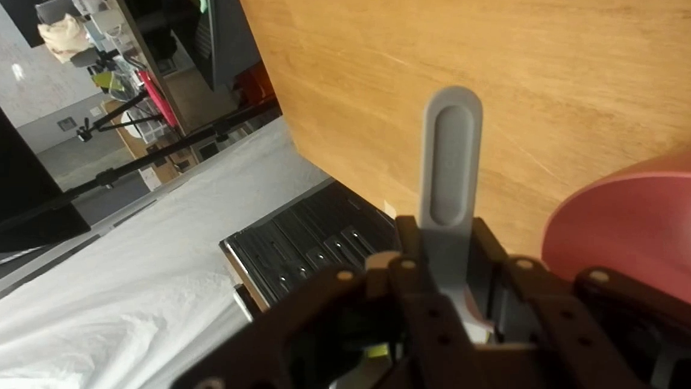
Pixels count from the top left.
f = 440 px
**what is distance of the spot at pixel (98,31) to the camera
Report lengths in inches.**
87.7 inches

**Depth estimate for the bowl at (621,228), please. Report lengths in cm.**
22.6 centimeters

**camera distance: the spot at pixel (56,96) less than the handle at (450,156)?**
nope

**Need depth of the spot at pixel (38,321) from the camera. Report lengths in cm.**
176.7 centimeters

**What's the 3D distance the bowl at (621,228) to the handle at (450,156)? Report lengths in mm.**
139 millimeters

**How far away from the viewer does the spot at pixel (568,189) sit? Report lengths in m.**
0.283 meters

